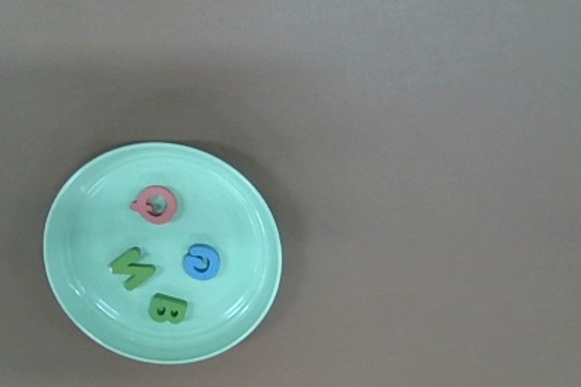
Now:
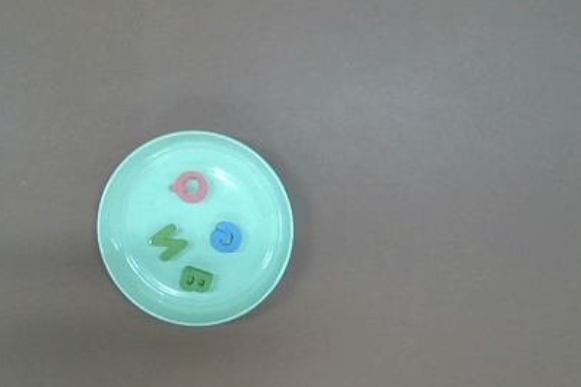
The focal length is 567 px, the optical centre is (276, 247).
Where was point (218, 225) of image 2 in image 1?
[191, 248]
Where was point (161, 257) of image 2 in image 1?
[125, 285]
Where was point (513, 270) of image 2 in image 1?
[539, 290]
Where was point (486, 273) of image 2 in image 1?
[508, 294]
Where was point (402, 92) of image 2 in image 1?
[419, 82]
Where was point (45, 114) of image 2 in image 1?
out of view
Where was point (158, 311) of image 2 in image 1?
[127, 349]
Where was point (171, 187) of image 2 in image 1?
[132, 205]
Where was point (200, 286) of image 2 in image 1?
[174, 316]
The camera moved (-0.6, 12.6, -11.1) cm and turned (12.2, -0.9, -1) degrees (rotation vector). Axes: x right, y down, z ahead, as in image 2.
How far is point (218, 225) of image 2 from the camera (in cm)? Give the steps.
In image 1: (191, 248)
Lens distortion: small
With the camera's turn undone = (191, 248) rotated by (-12.2, 0.9, 1) degrees = (197, 369)
Parallax in y = 369 - 225 = 144 px
Pixels from centre = 369 - 247 = 122 px
Depth = (focal length * move down - pixels from centre * move ahead) / parallax = (567 * 12.6 - 122 * (-11.1)) / 144 = (7144.2 - (-1354.2)) / 144 = 8498.4 / 144 = 59.0 cm
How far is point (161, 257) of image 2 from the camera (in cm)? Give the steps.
In image 1: (125, 285)
Lens distortion: small
With the camera's turn undone = (125, 285) rotated by (-12.2, 0.9, 1) degrees = (127, 407)
Parallax in y = 407 - 257 = 150 px
Pixels from centre = 407 - 247 = 160 px
Depth = (focal length * move down - pixels from centre * move ahead) / parallax = (567 * 12.6 - 160 * (-11.1)) / 150 = (7144.2 - (-1776)) / 150 = 8920.2 / 150 = 59.5 cm
